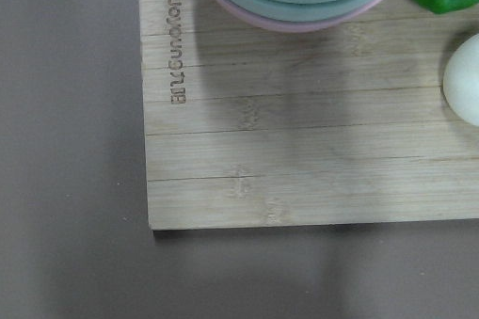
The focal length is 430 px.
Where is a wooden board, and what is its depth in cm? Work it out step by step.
Pixel: (326, 126)
Opposite edges: (143, 90), (440, 90)
Apparent size = 440 − 143 = 297 px
Physical size ≈ 19.5 cm
Depth = focal length × physical size / apparent size = 430 × 19.5 / 297 = 28.2 cm
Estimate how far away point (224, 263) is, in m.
0.303
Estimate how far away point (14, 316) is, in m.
0.318
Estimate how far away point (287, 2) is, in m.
0.205
